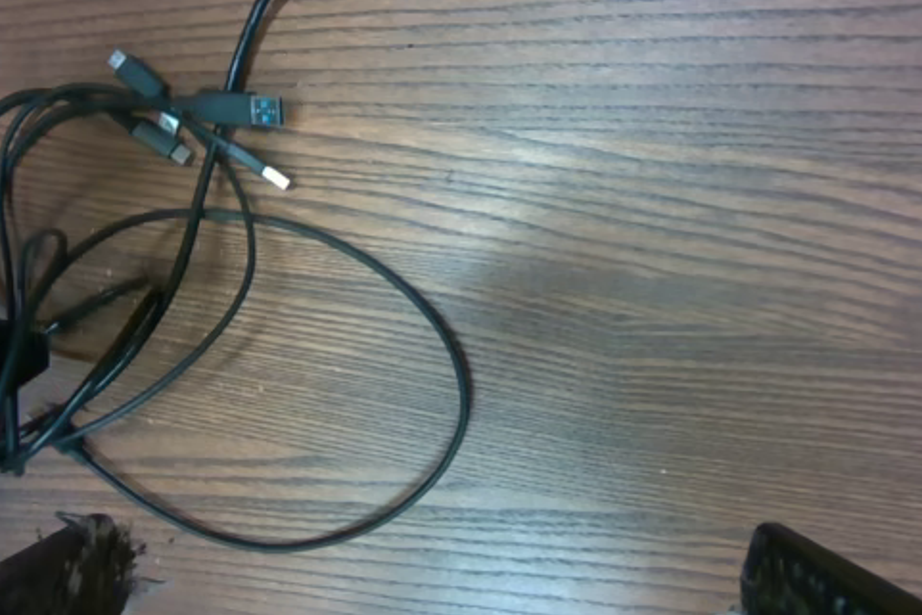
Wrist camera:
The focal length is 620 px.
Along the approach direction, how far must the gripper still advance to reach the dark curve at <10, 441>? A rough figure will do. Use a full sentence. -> The remaining forward travel before the fingers are even with the dark curve at <10, 441> is 14 cm.
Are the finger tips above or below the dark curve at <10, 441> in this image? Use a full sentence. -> The finger tips appear below the dark curve at <10, 441> in the image.
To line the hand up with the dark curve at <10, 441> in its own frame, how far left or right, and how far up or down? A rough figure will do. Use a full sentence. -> The gripper should go 18 cm to the left and 8 cm down.
